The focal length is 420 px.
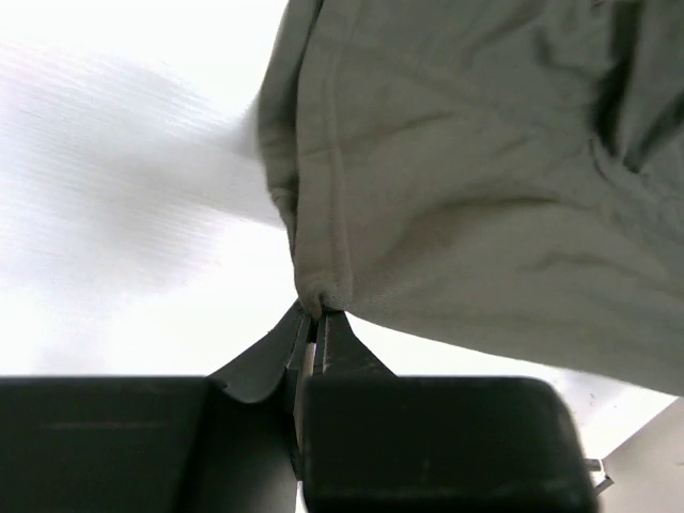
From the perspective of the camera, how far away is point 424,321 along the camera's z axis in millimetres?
303

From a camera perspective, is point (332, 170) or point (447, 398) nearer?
point (447, 398)

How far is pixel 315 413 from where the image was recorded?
3.3 cm

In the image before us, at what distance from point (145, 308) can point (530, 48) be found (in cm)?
28.3

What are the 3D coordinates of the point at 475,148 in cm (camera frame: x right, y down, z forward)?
(8.6, -6.8, 25.4)

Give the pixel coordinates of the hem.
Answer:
(321,294)

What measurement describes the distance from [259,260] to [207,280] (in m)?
0.037

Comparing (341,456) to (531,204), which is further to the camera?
(531,204)

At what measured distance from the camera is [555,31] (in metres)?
0.226

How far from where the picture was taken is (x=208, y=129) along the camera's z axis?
0.229 m

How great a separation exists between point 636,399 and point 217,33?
0.745 m

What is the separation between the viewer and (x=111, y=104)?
0.208 meters

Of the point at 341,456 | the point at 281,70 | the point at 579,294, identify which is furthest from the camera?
the point at 579,294

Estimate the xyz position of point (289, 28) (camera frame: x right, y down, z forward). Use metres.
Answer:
(-0.022, -0.114, 0.204)

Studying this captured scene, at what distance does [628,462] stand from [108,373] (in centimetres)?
89.3

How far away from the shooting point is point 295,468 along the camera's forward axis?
0.239 feet

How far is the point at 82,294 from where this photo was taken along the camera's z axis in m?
0.263

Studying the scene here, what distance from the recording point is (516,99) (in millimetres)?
246
